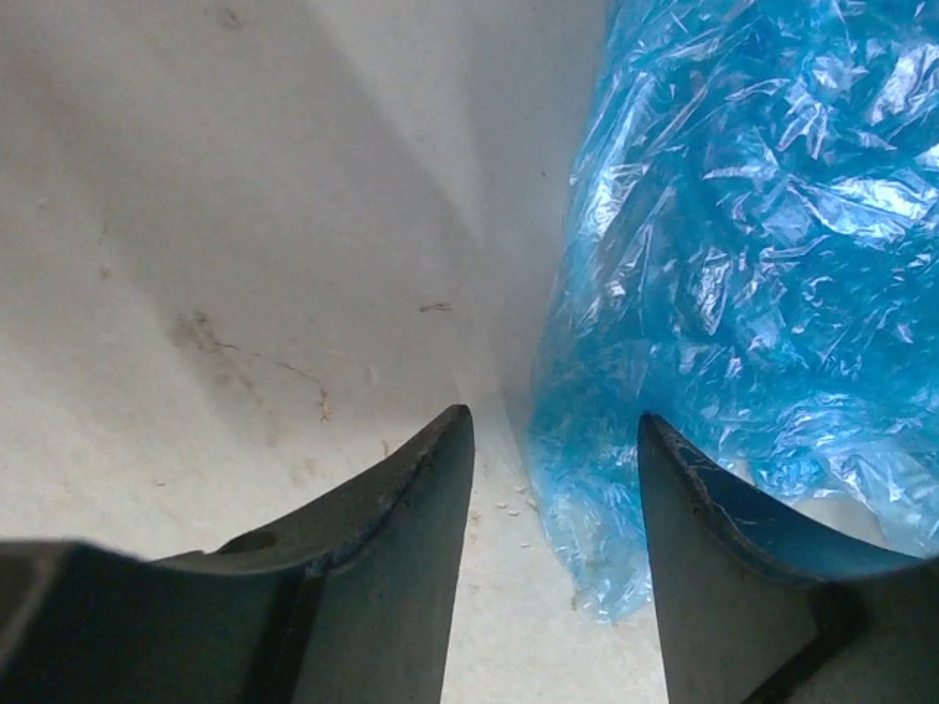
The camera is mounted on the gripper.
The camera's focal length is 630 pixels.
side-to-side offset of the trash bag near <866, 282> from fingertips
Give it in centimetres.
For the trash bag near <866, 282>: 7.2 centimetres right.
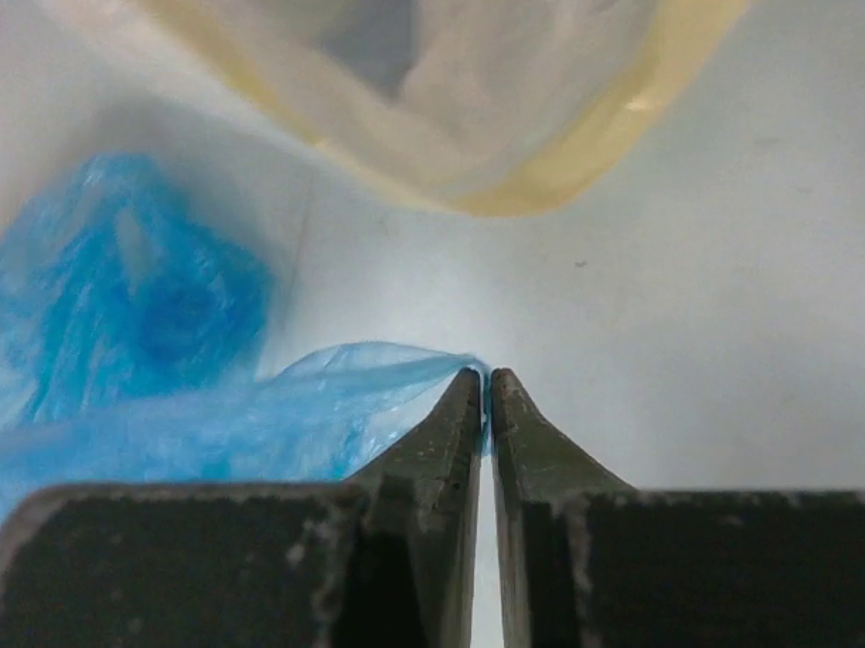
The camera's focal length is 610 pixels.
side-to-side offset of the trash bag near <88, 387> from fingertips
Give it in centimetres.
For the trash bag near <88, 387>: 18.2 centimetres left.
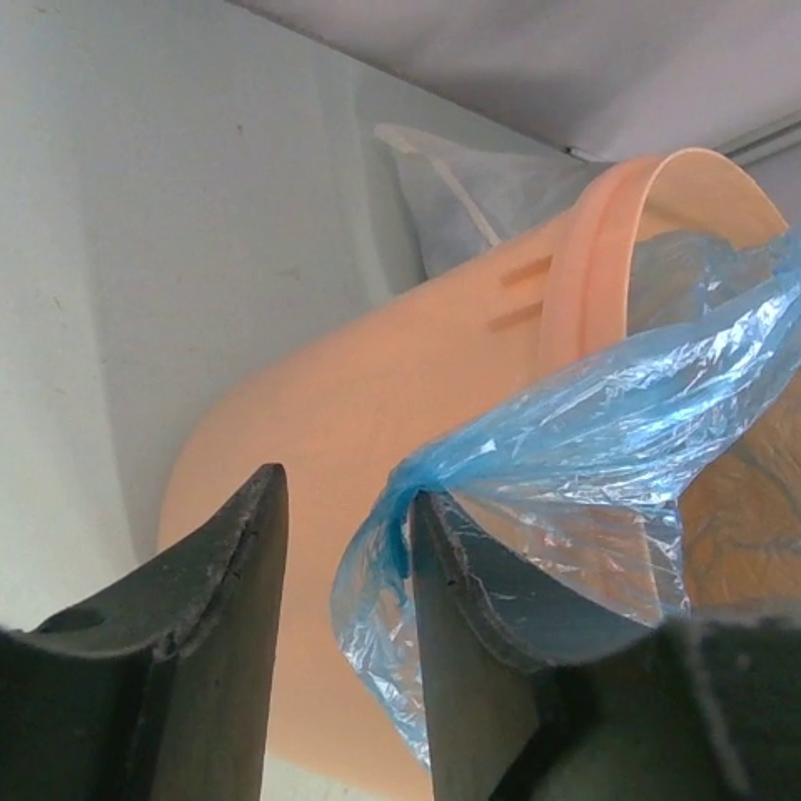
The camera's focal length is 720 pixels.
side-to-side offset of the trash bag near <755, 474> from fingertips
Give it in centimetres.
For the trash bag near <755, 474>: 16.3 centimetres right.
